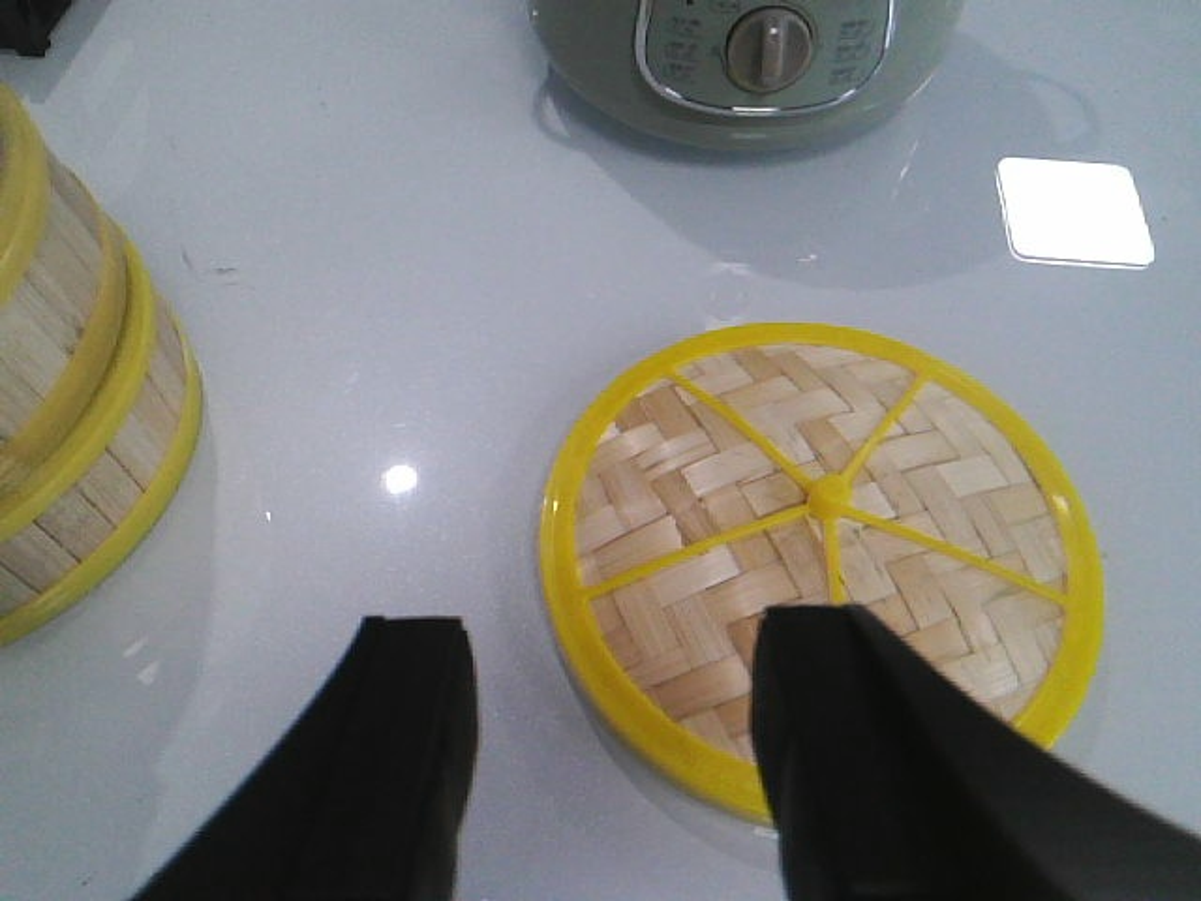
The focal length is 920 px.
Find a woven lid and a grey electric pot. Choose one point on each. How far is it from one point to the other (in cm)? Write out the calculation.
Woven lid: at (760, 468), depth ≈ 36.6 cm
Grey electric pot: at (702, 74), depth ≈ 44.8 cm
Gap across the image ≈ 18.7 cm
Depth gap = 44.8 - 36.6 = 8.2 cm
Straight-line distance = √(gap across the image² + depth gap²) = √(18.7² + 8.2²) = 20.4 cm
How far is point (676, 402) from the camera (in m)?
0.40
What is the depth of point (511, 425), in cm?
42.1
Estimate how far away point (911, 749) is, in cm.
8.3
